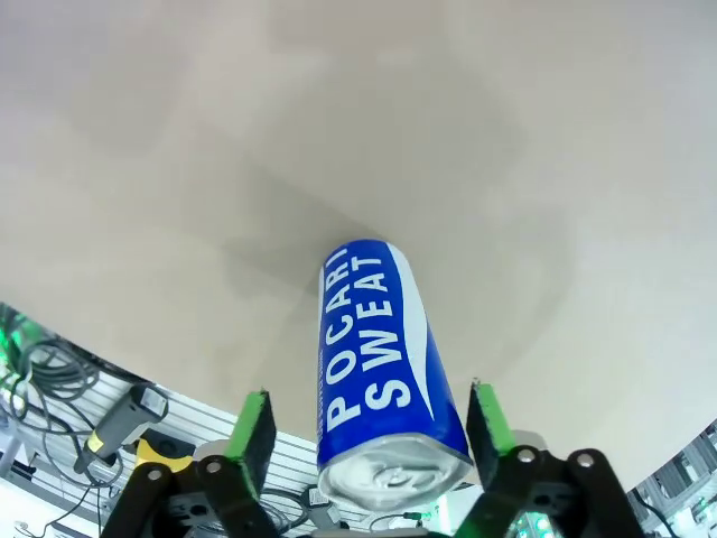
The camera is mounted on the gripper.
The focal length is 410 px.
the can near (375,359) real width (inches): 1.6
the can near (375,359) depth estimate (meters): 0.125
